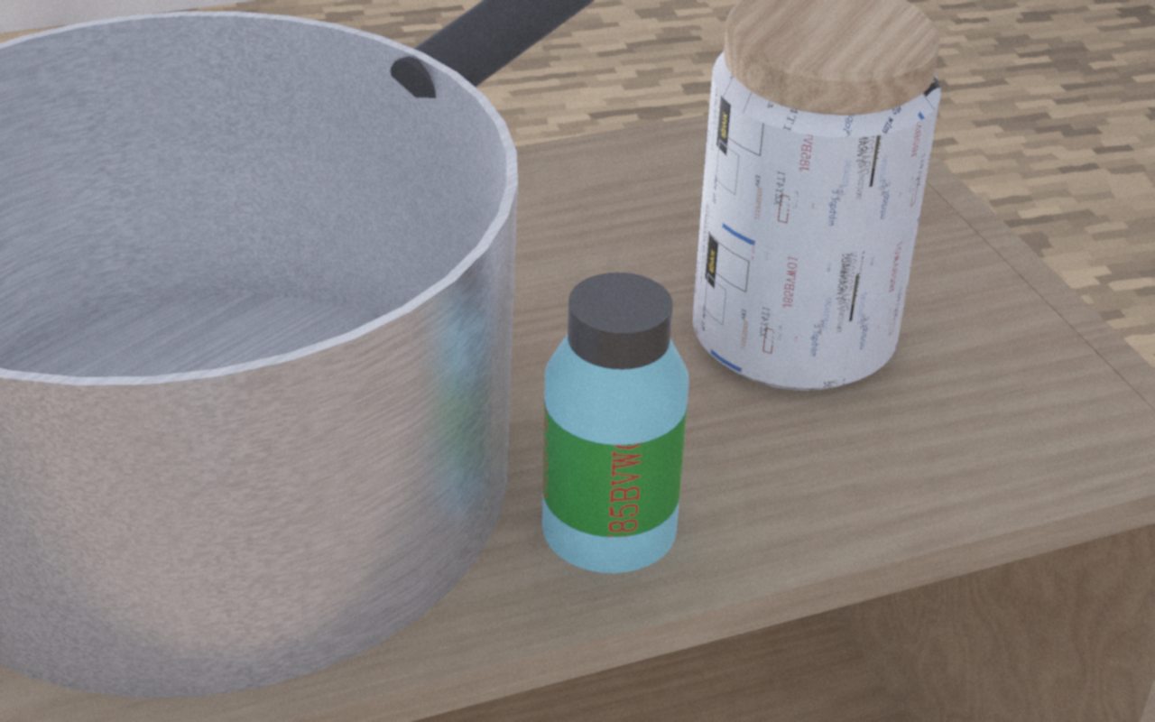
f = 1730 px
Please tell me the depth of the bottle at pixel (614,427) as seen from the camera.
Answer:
Roughly 49.6 cm from the viewpoint.
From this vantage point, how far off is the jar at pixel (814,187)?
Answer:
Around 54.8 cm.
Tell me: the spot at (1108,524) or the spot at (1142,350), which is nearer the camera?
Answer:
Pretty sure it's the spot at (1108,524).
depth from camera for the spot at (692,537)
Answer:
That's 54.5 cm.
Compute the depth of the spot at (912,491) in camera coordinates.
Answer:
Around 56.5 cm.
